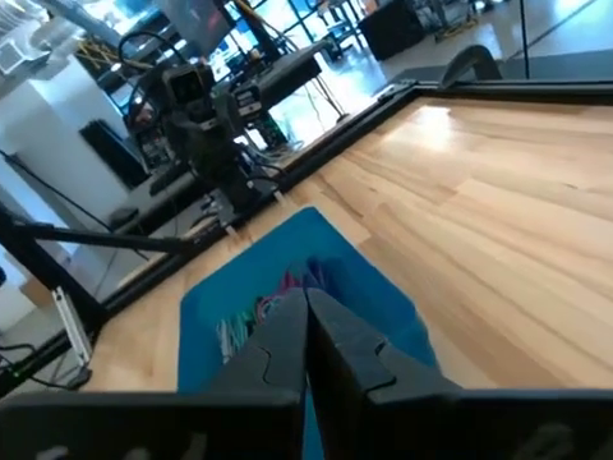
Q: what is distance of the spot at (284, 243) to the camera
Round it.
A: 19 in
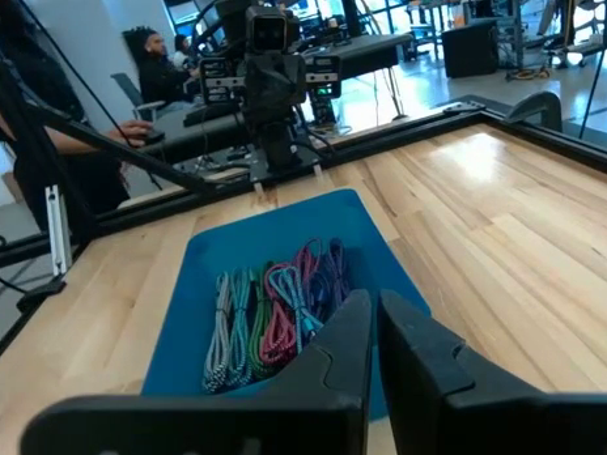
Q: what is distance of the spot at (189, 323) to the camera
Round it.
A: 15 in
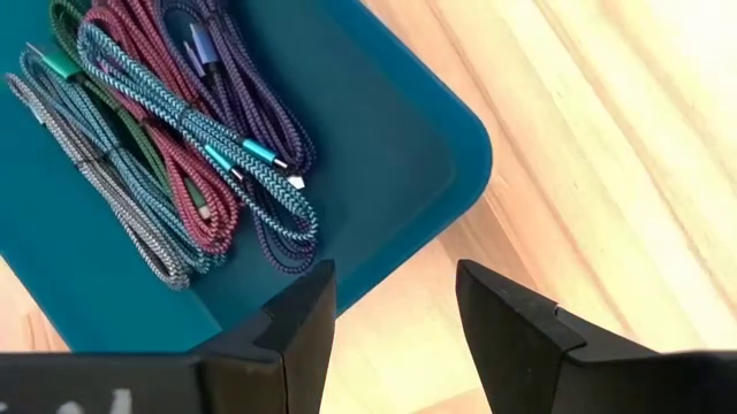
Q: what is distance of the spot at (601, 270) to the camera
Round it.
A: 6 in
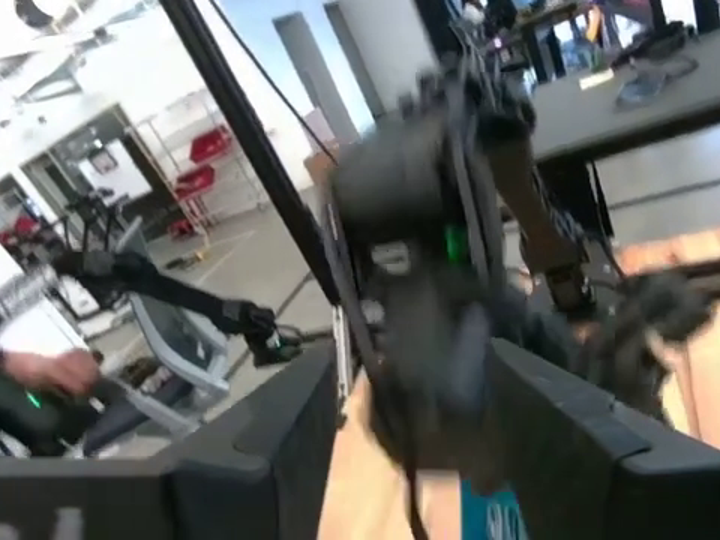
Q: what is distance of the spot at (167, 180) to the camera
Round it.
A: 212 in
